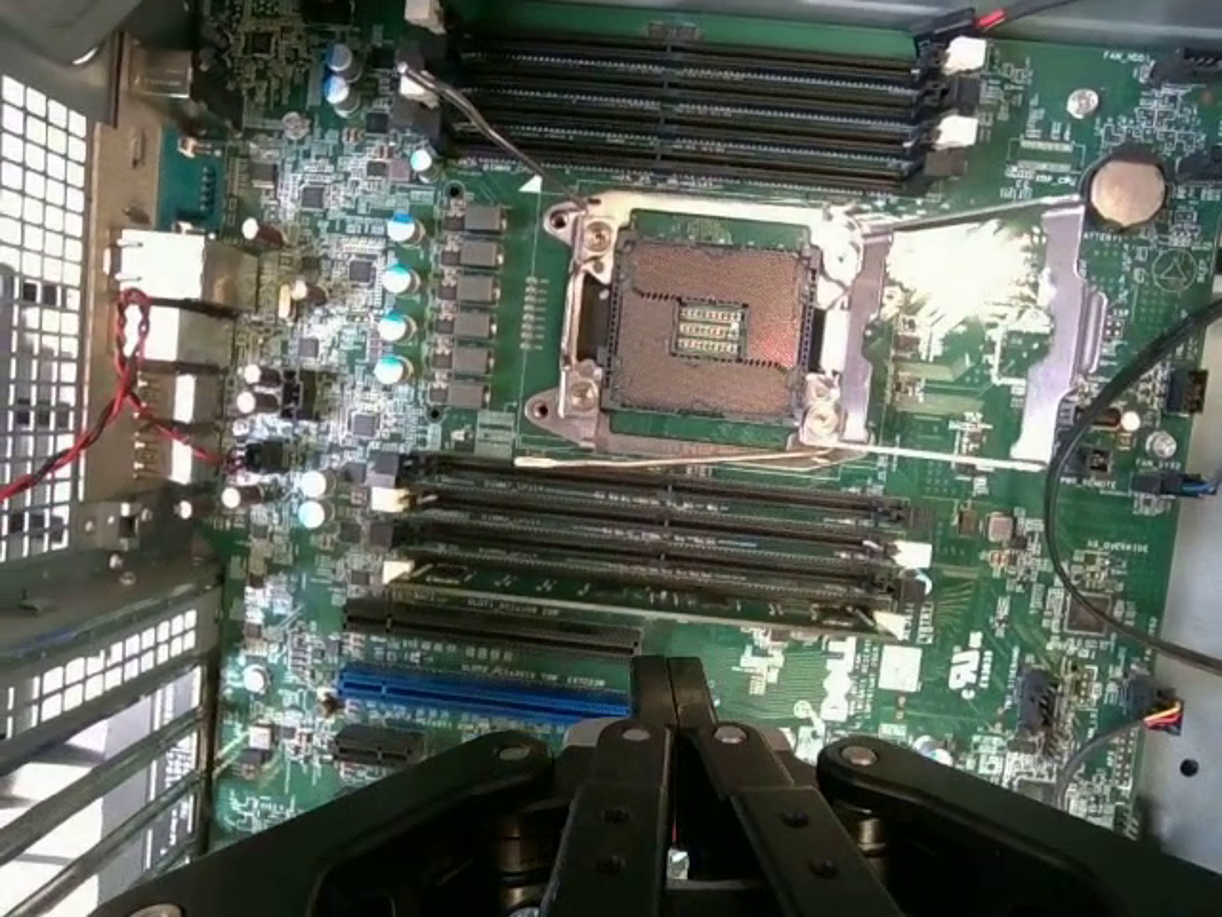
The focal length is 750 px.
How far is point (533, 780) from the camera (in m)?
0.098
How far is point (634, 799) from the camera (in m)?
0.090
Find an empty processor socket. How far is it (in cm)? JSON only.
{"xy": [695, 325], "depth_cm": 22.0}
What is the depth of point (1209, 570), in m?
0.217
